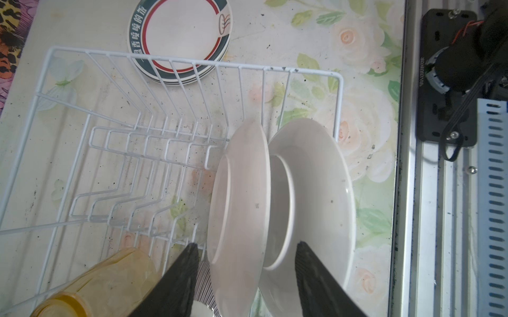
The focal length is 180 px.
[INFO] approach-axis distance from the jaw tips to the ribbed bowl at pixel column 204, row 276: 6.9 cm
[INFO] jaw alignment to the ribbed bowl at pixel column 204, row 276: Left: 5.0 cm / down: 13.4 cm
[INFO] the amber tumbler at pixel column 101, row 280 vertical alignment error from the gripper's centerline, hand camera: Down: 11.1 cm
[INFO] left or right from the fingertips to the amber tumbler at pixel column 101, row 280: Left
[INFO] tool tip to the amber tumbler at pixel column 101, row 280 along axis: 5.3 cm
